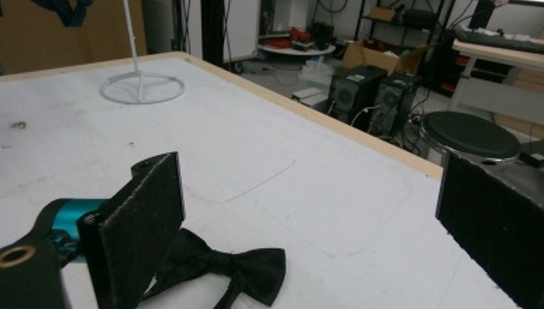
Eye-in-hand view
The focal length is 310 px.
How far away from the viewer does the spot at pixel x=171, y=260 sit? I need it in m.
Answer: Approximately 0.241 meters
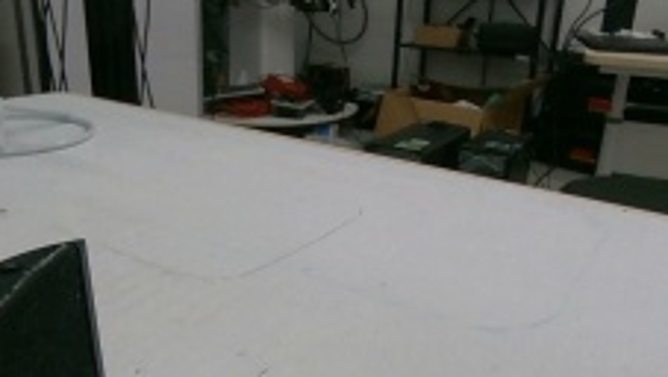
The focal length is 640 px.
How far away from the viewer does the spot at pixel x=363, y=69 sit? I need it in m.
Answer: Approximately 3.461 meters
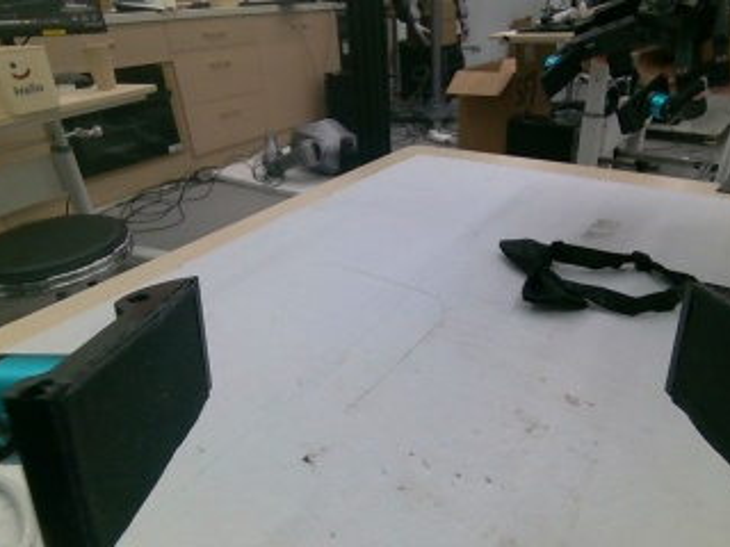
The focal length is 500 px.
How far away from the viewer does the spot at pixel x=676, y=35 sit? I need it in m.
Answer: Approximately 0.344 meters
